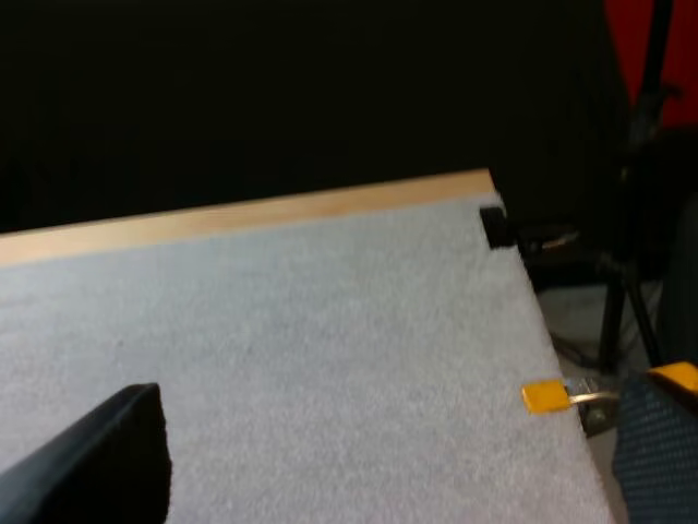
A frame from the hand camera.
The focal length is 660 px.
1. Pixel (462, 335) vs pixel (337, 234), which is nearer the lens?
Pixel (462, 335)
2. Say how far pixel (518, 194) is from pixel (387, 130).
236 mm
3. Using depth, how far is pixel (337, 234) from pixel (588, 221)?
584 mm
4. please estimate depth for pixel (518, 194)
1076 mm
